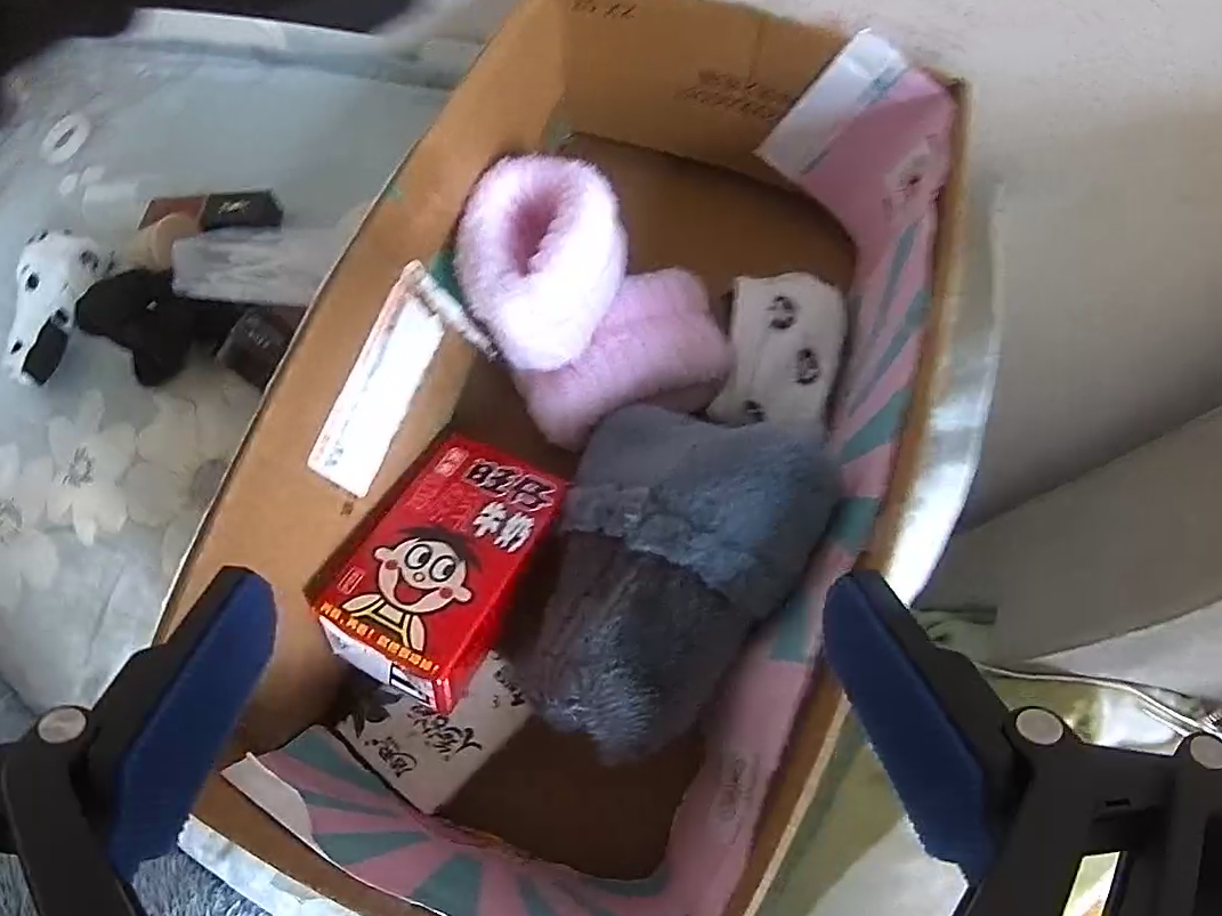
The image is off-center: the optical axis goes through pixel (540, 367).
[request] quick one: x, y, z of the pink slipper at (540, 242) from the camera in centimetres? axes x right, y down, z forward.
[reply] (-0.2, -4.5, 23.1)
